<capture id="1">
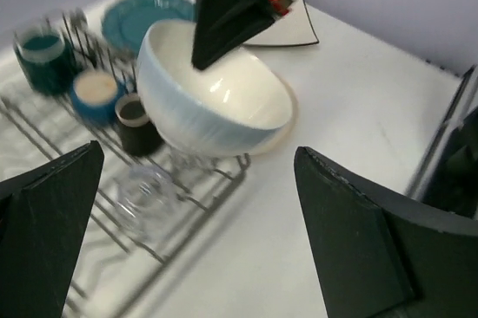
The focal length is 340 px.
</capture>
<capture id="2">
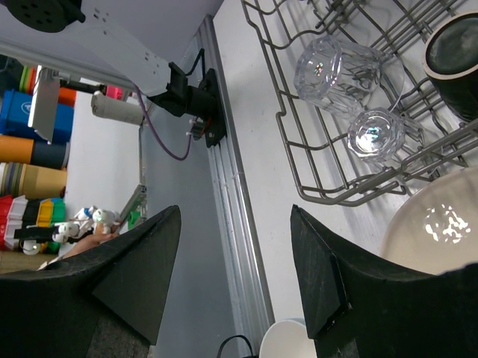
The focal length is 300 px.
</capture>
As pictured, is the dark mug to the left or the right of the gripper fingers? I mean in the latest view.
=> Right
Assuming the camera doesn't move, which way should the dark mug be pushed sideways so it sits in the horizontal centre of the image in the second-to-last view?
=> Right
